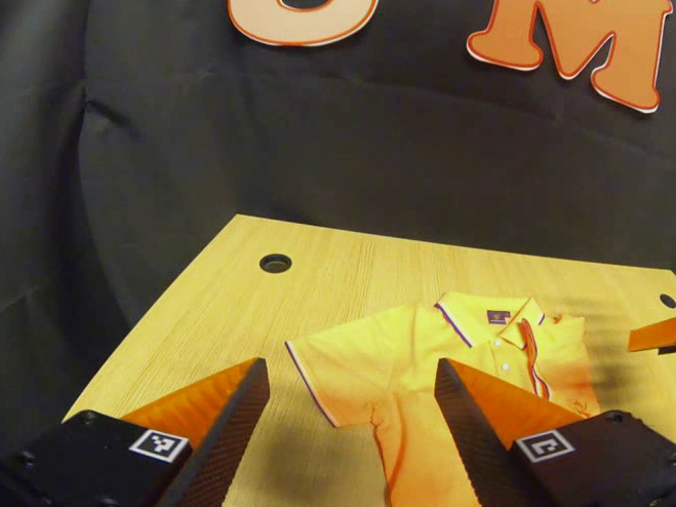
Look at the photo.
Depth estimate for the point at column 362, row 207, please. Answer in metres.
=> around 0.622 metres
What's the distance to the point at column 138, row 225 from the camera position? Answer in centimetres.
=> around 60.4 centimetres
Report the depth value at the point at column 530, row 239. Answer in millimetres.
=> around 590 millimetres
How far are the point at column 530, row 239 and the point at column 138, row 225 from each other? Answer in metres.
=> around 0.817 metres
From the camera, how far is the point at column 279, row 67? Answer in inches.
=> around 17.9 inches
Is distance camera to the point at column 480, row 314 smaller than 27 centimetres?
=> no
